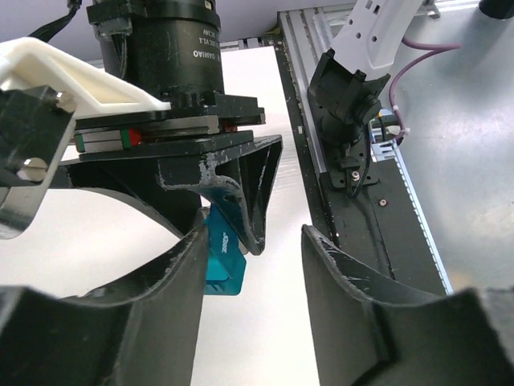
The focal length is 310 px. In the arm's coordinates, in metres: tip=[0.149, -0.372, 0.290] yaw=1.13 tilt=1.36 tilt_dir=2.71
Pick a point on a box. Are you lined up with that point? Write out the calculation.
Box: at (223, 260)
Where the gripper would land, going straight down: (271, 309)
Gap right in the image ~ -0.021 m
Gap up in the image ~ -0.003 m
Image right, in the arm's axes = (cos(yaw), sin(yaw)) = (cos(1.13), sin(1.13)) = (0.427, 0.904)
Image up, in the arm's axes = (-sin(yaw), cos(yaw)) = (-0.904, 0.427)
Move = gap right * image right + gap up * image up = -0.021 * (0.427, 0.904) + (-0.003) * (-0.904, 0.427) = (-0.006, -0.020) m
New position = tip + move = (0.149, -0.372) + (-0.006, -0.020) = (0.143, -0.392) m
Length of the move = sqrt((-0.006)**2 + (-0.020)**2) = 0.021 m
Lined up (within 0.02 m)? 0.021 >= 0.02, so no
